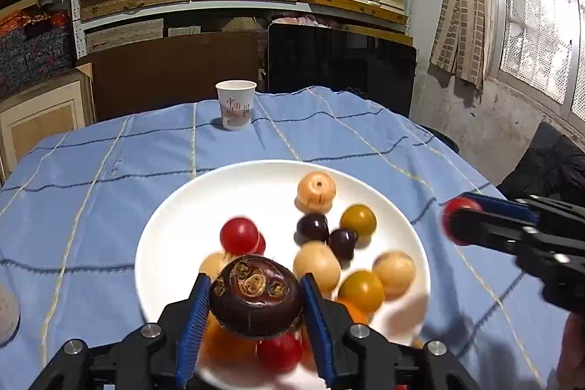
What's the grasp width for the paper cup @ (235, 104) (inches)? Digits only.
2.4
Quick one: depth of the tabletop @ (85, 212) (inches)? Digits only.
11.6
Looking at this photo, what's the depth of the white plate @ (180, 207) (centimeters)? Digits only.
26.1
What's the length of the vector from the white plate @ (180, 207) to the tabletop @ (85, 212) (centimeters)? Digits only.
14.7
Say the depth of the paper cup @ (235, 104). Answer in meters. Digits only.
0.434
